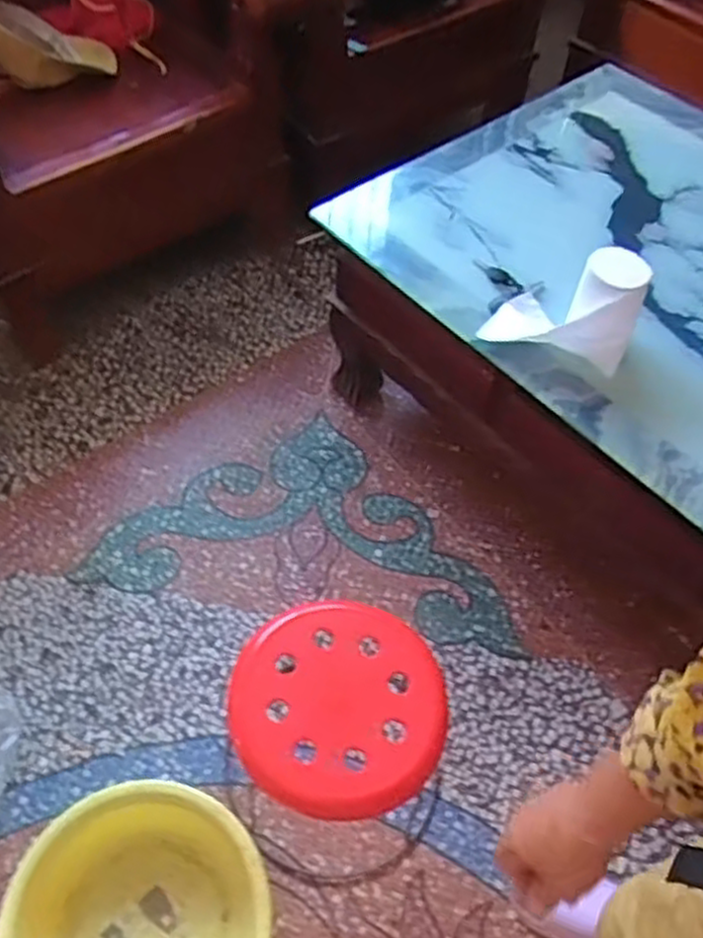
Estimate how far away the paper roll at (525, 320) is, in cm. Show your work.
Endpoints: (479, 328), (617, 369)
Physical span ≈ 20.6 cm
Span in pixels = √((617 − 479)² + (369 − 328)²) = 144 px
Focal length ≈ 760 px
Depth = focal length × physical span / span in pixels = 760 × 20.6 / 144 = 108.7 cm
